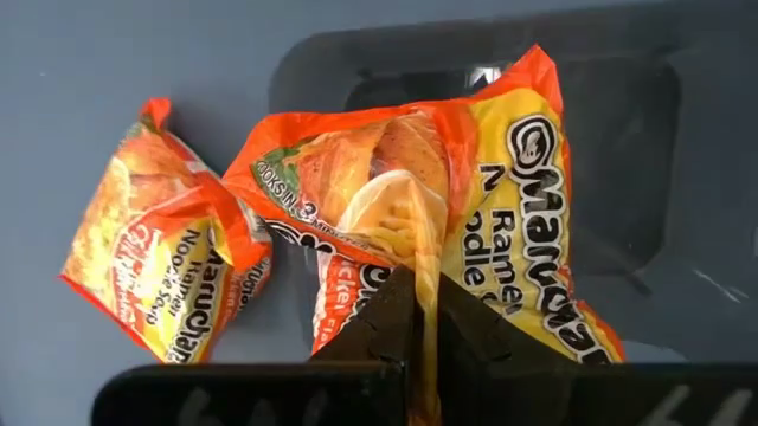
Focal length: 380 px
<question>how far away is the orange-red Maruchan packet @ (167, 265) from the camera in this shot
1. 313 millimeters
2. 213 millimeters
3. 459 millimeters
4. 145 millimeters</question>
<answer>2.</answer>
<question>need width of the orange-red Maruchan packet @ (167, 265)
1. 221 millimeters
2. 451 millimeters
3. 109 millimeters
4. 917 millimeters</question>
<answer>3.</answer>
